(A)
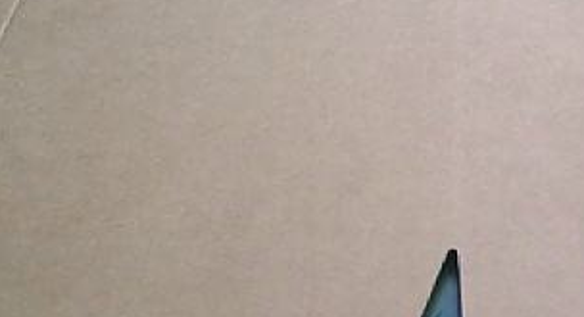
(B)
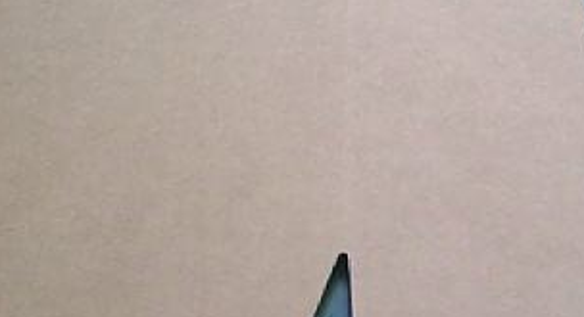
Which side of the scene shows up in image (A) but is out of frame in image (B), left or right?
Left.

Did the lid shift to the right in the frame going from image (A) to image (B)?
No.

